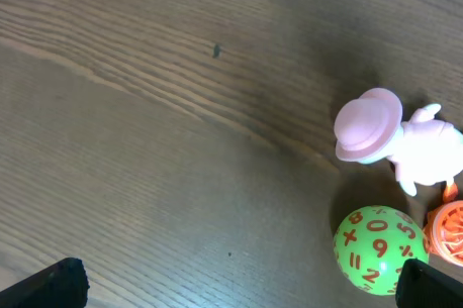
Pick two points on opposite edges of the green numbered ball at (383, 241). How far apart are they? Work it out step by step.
Actual size ≈ 6.3 cm
Endpoints: (346, 277), (410, 217)
Size in pixels = √((410 − 346)² + (277 − 217)²) = 88 px
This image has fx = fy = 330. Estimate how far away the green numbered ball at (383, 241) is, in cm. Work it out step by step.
Distance = focal length × actual size ÷ size in pixels = 330 × 6.3 ÷ 88 = 23.6 cm
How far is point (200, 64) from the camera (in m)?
0.329
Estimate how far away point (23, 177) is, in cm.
31.8
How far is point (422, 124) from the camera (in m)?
0.265
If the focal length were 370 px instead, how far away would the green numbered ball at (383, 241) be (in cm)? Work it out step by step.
Distance = focal length × actual size ÷ size in pixels = 370 × 6.3 ÷ 88 = 26.5 cm
